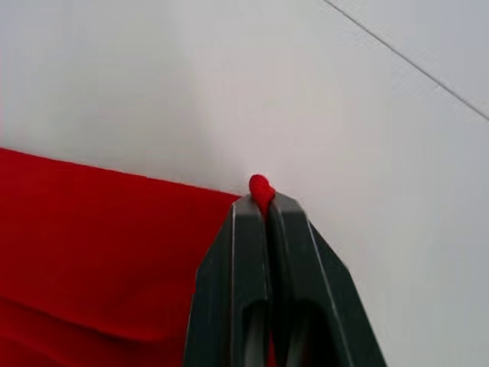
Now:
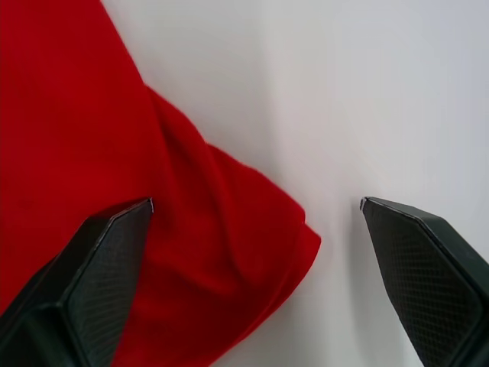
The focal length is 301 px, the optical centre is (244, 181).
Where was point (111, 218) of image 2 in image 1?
on the gripper
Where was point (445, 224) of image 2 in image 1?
on the gripper
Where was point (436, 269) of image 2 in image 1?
on the gripper
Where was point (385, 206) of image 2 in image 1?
on the gripper
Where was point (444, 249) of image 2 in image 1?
on the gripper
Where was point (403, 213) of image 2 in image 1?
on the gripper
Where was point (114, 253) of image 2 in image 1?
on the gripper
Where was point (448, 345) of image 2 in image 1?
on the gripper
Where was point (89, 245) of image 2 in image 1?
on the gripper
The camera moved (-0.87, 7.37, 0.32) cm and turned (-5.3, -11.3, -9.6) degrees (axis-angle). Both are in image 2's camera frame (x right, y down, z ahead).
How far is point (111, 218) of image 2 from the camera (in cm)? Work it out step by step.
Match in image 1: it moves with the camera, so can't triangulate
Depth: about 7.2 cm
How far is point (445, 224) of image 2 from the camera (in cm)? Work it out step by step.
Match in image 1: it moves with the camera, so can't triangulate
Depth: about 6.9 cm
